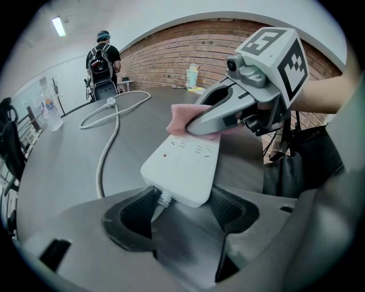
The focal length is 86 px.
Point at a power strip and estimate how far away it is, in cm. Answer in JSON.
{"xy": [183, 162], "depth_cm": 10.8}
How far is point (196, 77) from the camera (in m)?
0.623
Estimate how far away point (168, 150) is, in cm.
11.9
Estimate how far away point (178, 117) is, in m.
0.119
